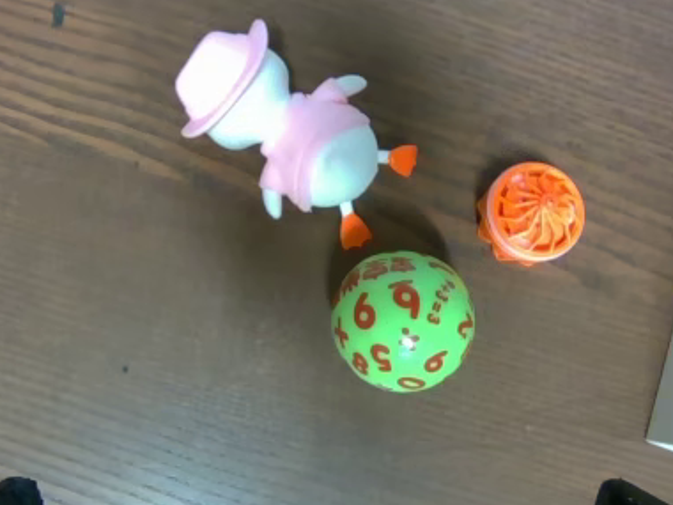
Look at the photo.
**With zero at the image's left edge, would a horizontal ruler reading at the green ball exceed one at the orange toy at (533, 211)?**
No.

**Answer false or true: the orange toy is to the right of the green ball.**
True.

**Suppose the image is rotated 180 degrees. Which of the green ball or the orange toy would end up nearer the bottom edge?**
The orange toy.

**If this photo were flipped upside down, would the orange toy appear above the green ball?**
No.

